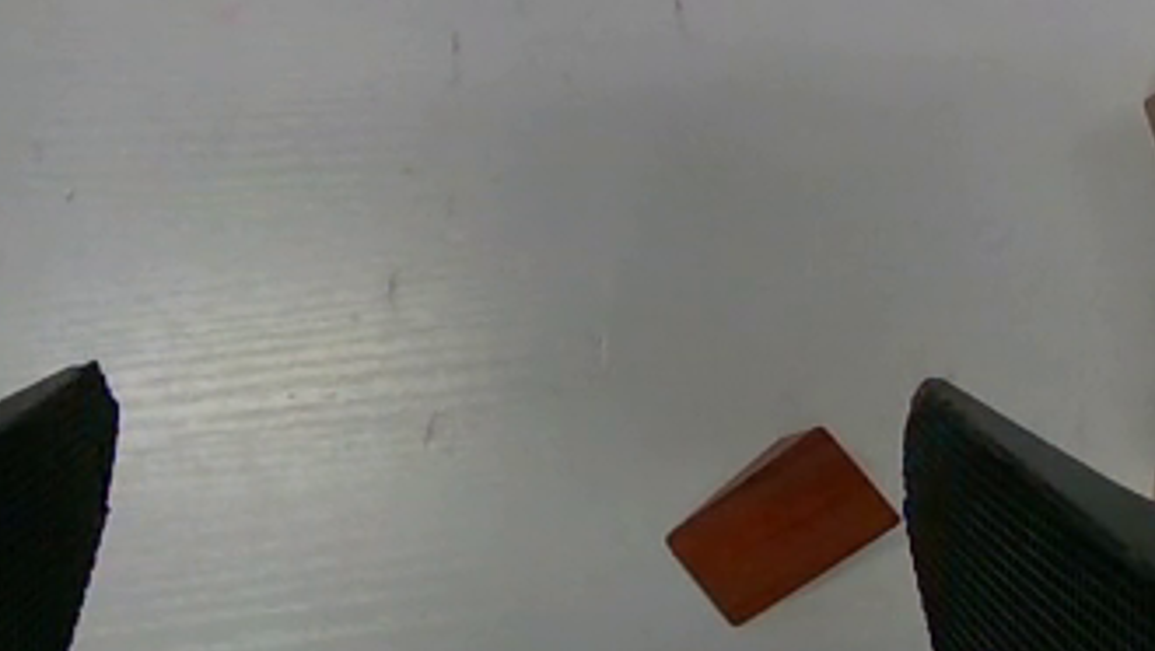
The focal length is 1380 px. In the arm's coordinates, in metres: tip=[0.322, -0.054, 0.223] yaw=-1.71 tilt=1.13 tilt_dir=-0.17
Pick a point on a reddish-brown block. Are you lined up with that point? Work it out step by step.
Reddish-brown block: pixel (806, 509)
Going straight down, the gripper lands at: (485, 499)
Error right in the image ≈ 0.078 m
Error up in the image ≈ -0.002 m
Image right, in the arm's axes = (cos(yaw), sin(yaw)) = (cos(-1.71), sin(-1.71)) = (-0.139, -0.990)
Image up, in the arm's axes = (-sin(yaw), cos(yaw)) = (0.990, -0.139)
Move = error right × image right + error up × image up = 0.078 × (-0.139, -0.990) + (-0.002) × (0.990, -0.139) = (-0.013, -0.077) m
Target = tip + move = (0.322, -0.054) + (-0.013, -0.077) = (0.309, -0.131) m
Length of the move = √((-0.013)² + (-0.077)²) = 0.078 m
Lined up (within 0.02 m)? 0.078 ≥ 0.02, so no
